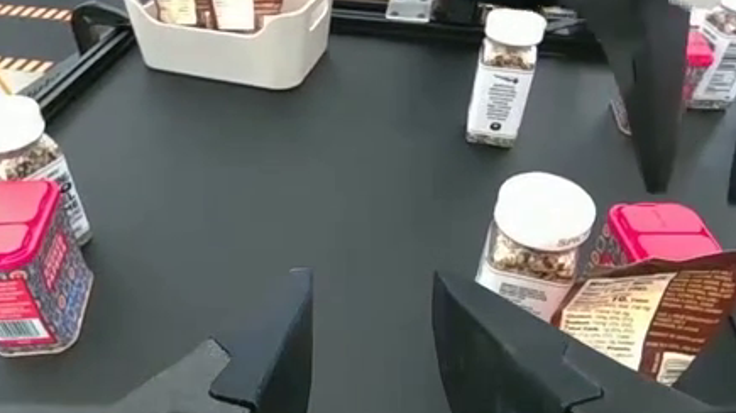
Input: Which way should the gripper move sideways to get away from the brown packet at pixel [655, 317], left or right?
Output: left
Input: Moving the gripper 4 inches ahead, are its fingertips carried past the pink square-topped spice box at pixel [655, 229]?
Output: no
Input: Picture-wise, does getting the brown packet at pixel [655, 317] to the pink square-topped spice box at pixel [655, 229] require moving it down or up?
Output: up
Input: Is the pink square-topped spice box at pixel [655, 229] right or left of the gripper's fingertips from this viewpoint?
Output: right
